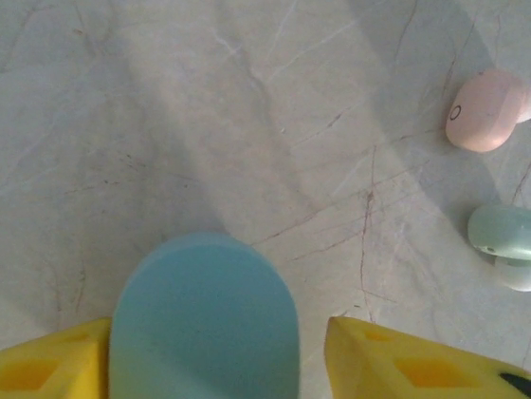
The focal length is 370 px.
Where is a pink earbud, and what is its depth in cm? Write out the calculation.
Location: (491, 103)
Edge pixels: (463, 84), (509, 135)
Span in pixels = sqrt((509 - 463)^2 + (135 - 84)^2) = 69 px
True span ≈ 1.7 cm
Depth = focal length * true span / span in pixels = 370 * 1.7 / 69 = 9.1 cm
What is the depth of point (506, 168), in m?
0.108
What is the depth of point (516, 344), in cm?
11.2
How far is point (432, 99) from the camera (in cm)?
10.4
